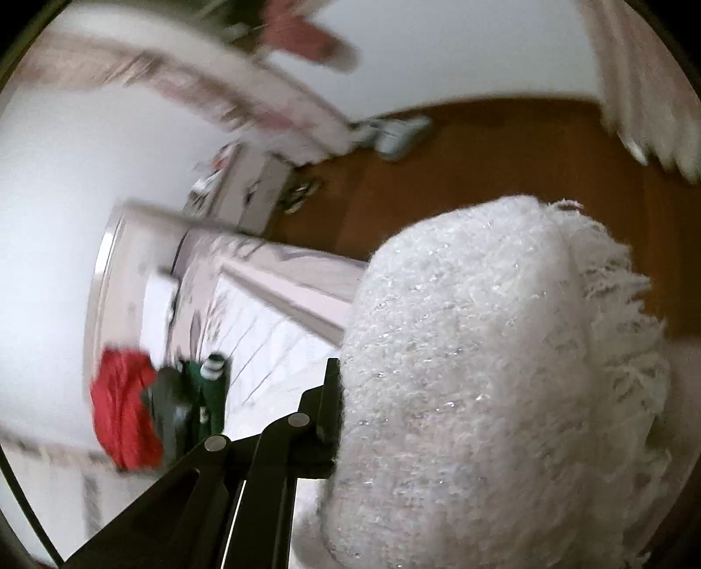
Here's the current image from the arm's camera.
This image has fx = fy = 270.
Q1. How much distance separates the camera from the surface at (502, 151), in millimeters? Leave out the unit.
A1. 557

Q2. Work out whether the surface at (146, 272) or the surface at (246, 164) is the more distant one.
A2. surface at (246, 164)

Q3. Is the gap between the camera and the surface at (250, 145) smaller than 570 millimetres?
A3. no

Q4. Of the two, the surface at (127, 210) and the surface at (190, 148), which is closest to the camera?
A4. surface at (127, 210)

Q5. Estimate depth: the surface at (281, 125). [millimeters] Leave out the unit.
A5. 1084

